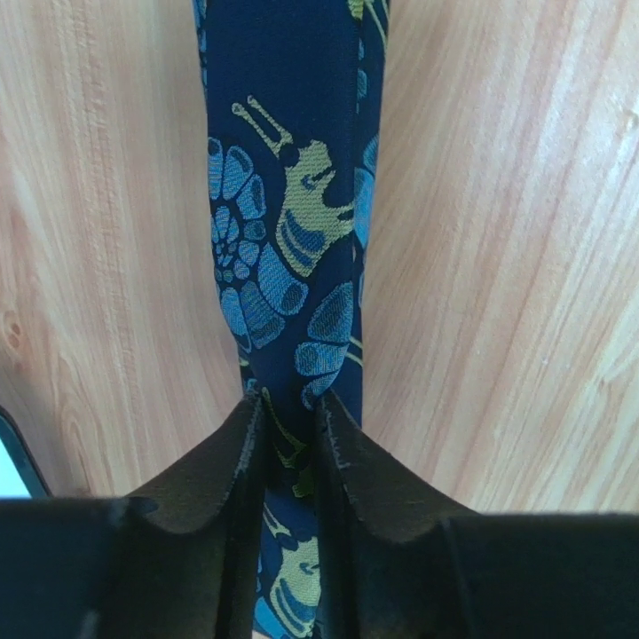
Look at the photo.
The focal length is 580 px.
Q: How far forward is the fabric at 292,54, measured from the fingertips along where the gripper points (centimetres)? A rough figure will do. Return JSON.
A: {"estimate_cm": 3}
